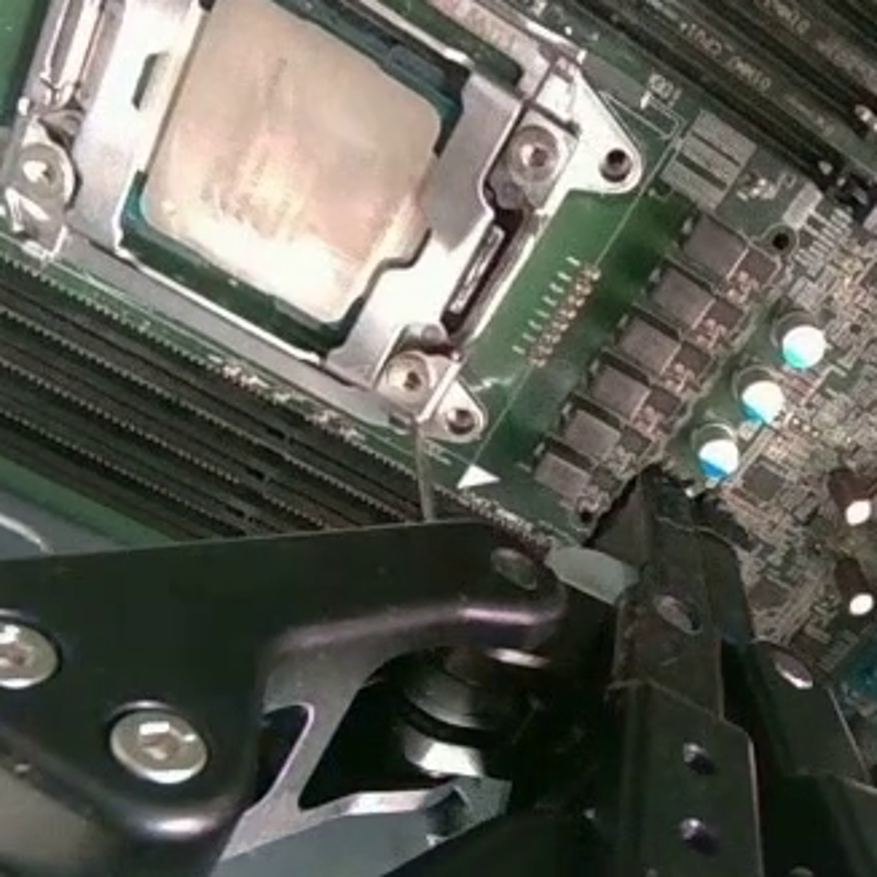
(1) Which side edge of the image is the cpu not close to, right or left?
Solution: Right.
(2) Would you be wrong to say the cpu is in neither the centre nor the left of the picture?
Solution: Yes.
